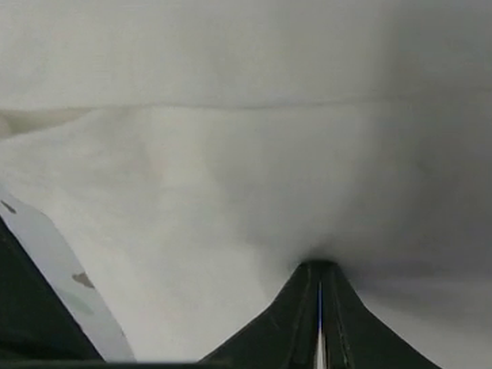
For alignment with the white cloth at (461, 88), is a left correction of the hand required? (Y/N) N
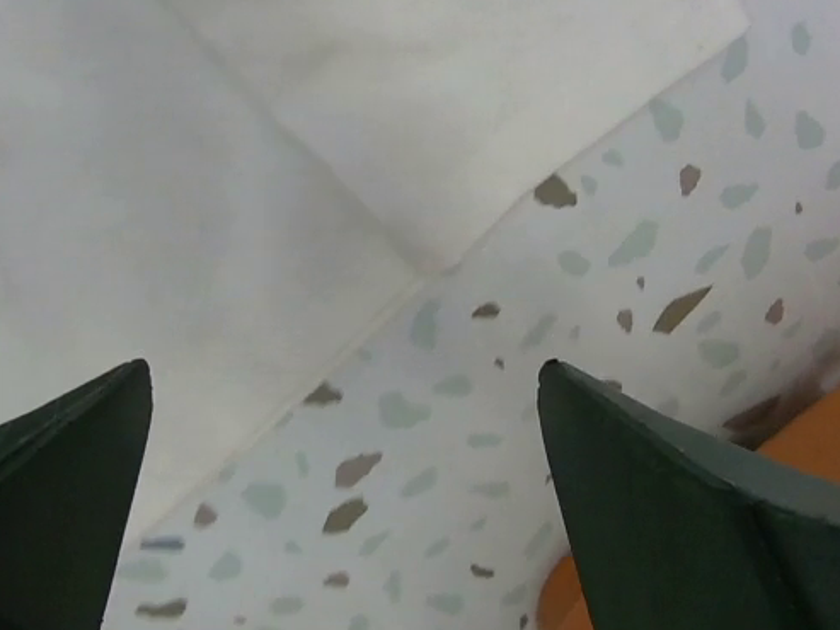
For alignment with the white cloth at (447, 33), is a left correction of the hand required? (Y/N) N
